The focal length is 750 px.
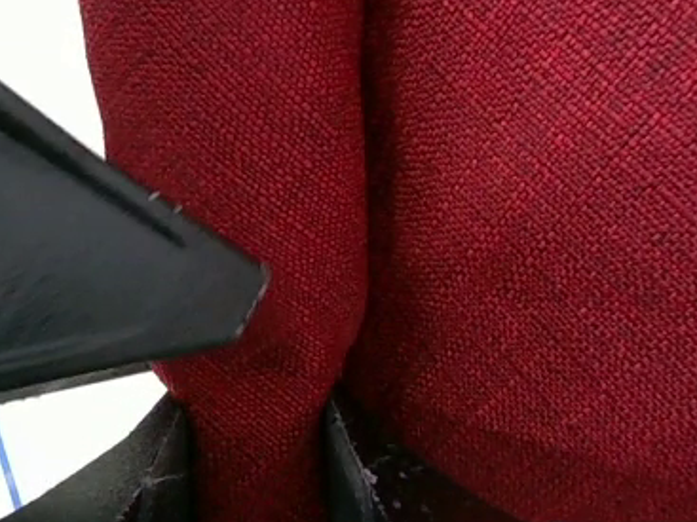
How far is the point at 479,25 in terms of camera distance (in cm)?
10.4

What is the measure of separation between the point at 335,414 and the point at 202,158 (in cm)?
4.9

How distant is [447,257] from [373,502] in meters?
0.041

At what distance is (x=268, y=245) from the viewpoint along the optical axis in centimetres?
11.1

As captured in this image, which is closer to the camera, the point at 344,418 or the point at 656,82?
the point at 656,82

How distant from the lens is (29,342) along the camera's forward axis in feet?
0.275

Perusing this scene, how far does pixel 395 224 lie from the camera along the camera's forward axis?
119 mm

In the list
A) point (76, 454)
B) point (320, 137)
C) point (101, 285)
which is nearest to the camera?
point (101, 285)

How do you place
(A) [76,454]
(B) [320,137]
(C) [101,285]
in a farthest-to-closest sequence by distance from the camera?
(A) [76,454]
(B) [320,137]
(C) [101,285]

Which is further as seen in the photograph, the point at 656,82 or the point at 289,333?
the point at 289,333

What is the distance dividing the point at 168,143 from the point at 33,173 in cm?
2.6

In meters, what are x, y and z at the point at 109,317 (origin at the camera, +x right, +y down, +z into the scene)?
(-0.029, 0.007, 0.088)

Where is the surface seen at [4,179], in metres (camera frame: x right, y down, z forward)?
(-0.041, -0.010, 0.086)

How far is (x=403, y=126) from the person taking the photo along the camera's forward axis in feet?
0.375

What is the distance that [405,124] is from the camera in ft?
0.374

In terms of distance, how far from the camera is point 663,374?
10.0cm

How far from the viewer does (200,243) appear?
0.094 metres

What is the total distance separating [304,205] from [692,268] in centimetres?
5.2

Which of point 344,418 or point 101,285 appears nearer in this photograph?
point 101,285

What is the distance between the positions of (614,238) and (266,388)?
0.180 ft

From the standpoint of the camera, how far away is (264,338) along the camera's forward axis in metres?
0.115

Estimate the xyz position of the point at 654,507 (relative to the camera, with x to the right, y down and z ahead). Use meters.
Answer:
(0.042, 0.034, 0.106)

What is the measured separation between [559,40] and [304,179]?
3.8 centimetres
